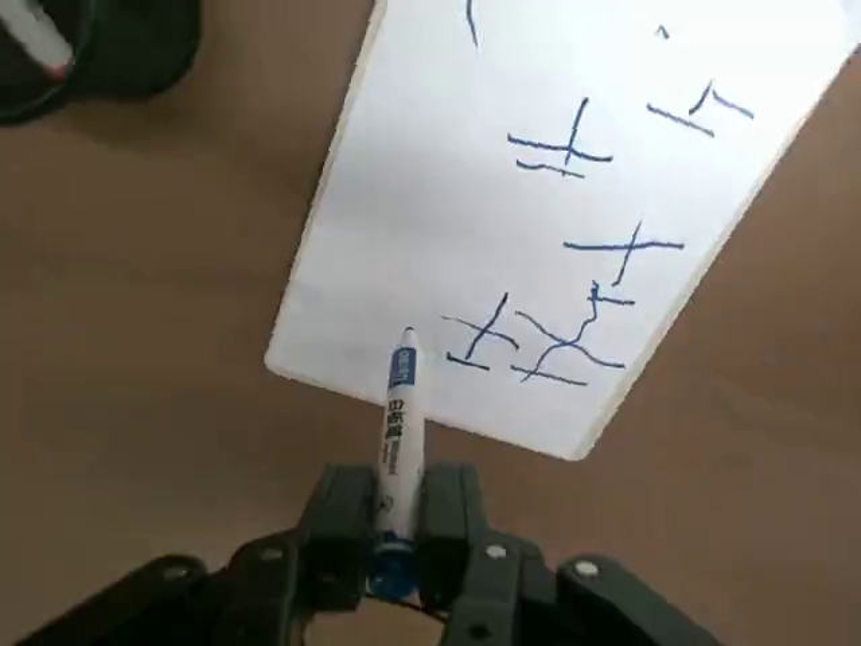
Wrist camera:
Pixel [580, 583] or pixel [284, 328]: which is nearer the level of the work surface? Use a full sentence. Of pixel [580, 583] and pixel [284, 328], pixel [284, 328] is lower.
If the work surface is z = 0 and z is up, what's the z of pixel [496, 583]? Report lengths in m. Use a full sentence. Relative to the work surface, the height of pixel [496, 583] is 0.214 m.
